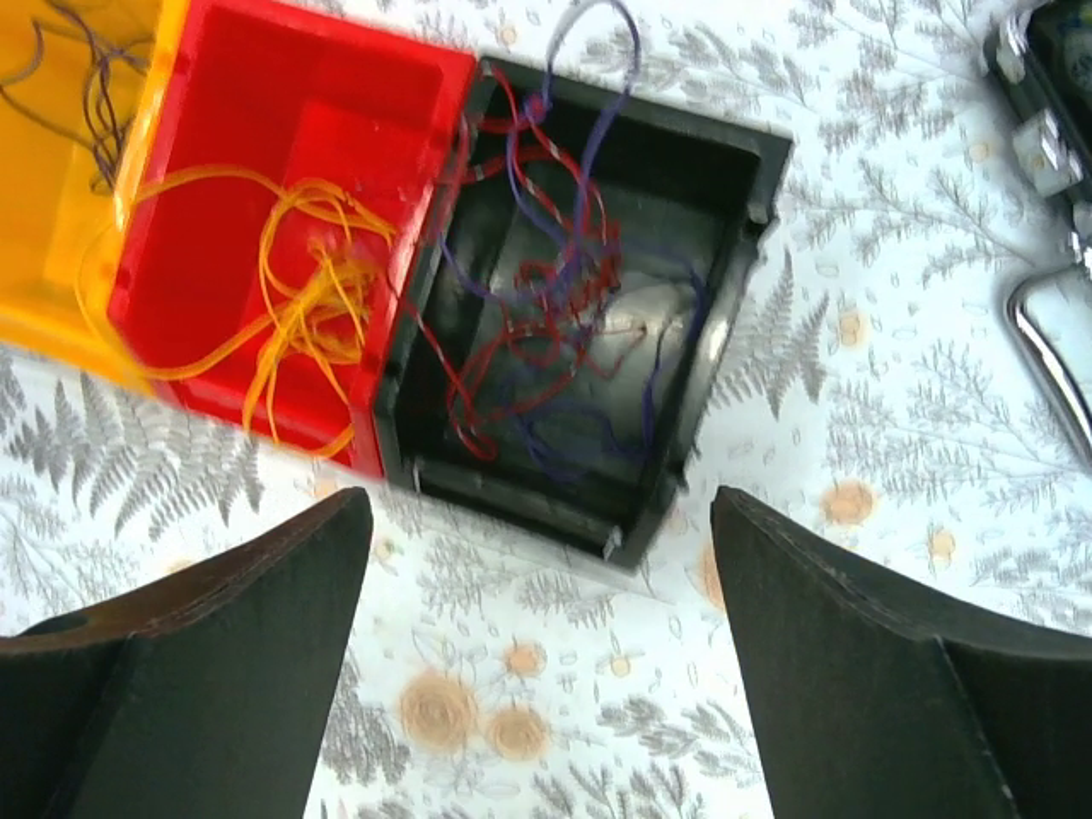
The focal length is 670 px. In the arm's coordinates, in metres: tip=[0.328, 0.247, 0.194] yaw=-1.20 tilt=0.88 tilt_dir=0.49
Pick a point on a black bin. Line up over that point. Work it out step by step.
Black bin: at (726, 331)
Where the gripper would land: (600, 454)
Error right in the picture ≈ 0.051 m
Error up in the picture ≈ 0.048 m
Picture right, in the arm's axes = (cos(yaw), sin(yaw)) = (cos(-1.20), sin(-1.20)) = (0.362, -0.932)
Picture up, in the arm's axes = (-sin(yaw), cos(yaw)) = (0.932, 0.362)
Move = error right × picture right + error up × picture up = 0.051 × (0.362, -0.932) + 0.048 × (0.932, 0.362) = (0.063, -0.030) m
New position = tip + move = (0.328, 0.247) + (0.063, -0.030) = (0.391, 0.217) m
Length of the move = √(0.063² + (-0.030)²) = 0.070 m
Lined up before moving (within 0.02 m)? 0.070 ≥ 0.02, so no
